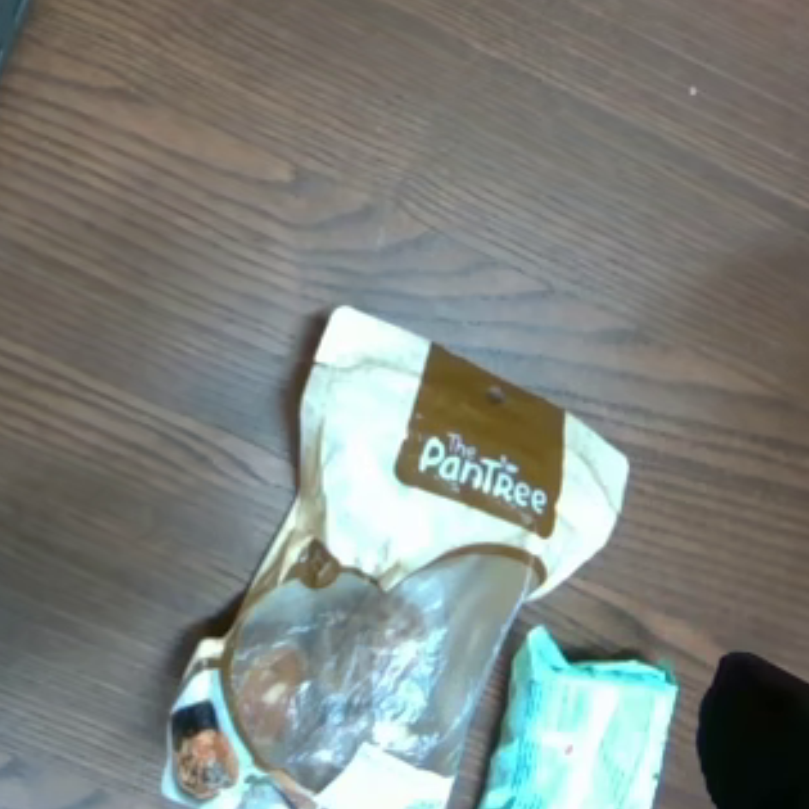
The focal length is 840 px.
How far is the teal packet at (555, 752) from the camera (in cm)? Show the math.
True span: about 7.4 cm
Edge pixels: (498, 738), (658, 779)
Apparent span = sqrt((658 - 498)^2 + (779 - 738)^2) = 165 px
Distance from the camera = focal length * true span / apparent span = 840 * 7.4 / 165 = 37.7 cm
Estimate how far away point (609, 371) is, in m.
0.394
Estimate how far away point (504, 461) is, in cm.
33.4
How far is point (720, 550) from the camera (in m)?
0.398
